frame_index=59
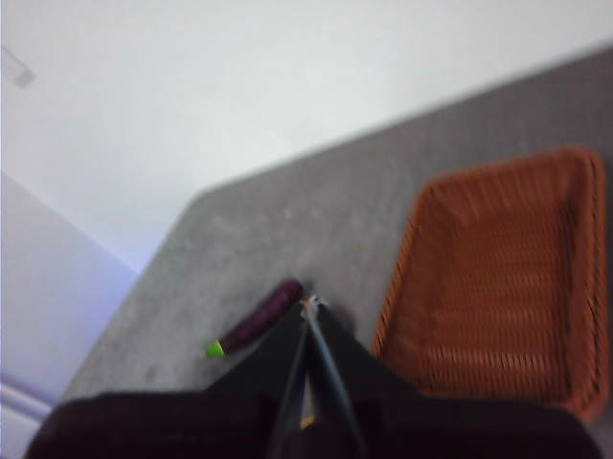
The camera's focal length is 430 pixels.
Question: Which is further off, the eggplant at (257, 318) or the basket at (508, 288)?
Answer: The eggplant.

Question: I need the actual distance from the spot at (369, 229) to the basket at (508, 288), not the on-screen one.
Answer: 23.3 cm.

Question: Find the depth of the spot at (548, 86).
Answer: 60.8 cm.

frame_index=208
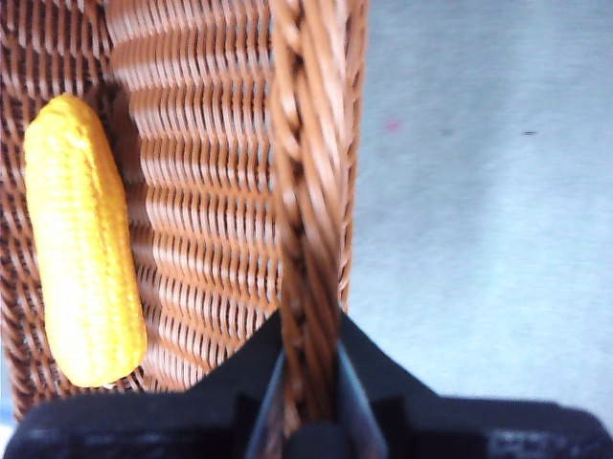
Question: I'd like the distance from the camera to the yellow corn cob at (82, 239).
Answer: 19.4 cm.

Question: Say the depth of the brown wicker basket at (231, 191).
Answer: 17.8 cm.

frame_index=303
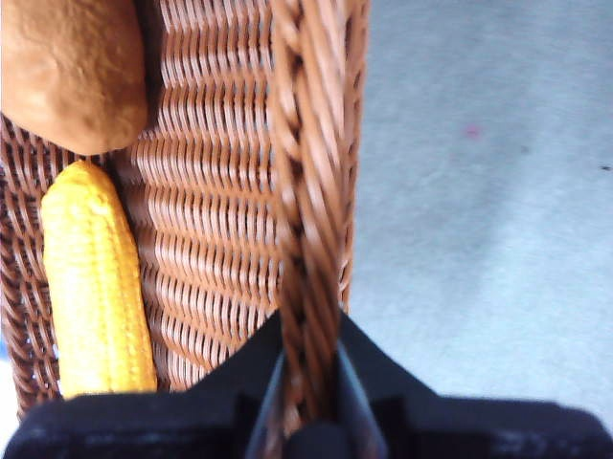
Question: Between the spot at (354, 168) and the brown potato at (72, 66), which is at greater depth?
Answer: The brown potato at (72, 66).

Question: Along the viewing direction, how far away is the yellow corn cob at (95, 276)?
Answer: 19.1 cm.

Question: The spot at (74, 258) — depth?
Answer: 18.8 cm.

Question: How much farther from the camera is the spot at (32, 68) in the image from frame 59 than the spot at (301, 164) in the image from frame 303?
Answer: 83.6 cm.

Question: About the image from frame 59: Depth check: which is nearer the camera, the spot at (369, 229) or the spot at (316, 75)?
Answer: The spot at (369, 229).

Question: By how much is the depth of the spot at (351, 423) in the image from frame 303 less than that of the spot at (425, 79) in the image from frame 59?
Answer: 64.0 cm.

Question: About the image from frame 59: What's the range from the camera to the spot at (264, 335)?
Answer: 61.1 cm.

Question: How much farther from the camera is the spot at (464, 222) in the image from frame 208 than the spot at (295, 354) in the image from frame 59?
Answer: 21.5 cm.

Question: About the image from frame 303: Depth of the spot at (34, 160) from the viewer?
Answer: 21.0 cm.

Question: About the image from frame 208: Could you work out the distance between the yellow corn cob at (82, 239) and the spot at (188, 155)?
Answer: 6.1 cm.

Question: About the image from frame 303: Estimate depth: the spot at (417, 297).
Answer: 32.2 cm.

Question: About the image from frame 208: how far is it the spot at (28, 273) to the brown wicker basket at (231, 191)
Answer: 12.8 cm.

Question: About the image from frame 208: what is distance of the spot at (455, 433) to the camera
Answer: 5.4 cm.

